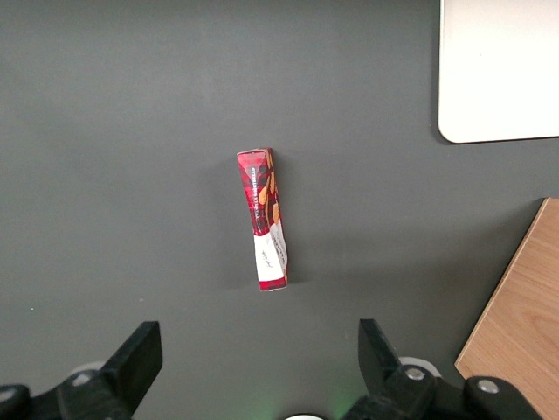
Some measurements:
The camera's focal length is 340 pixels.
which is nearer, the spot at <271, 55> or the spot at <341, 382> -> The spot at <271, 55>.
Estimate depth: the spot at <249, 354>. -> Roughly 65.7 centimetres.
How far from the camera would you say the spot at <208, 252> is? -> Roughly 61.3 centimetres.
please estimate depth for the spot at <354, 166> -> Roughly 57.8 centimetres.
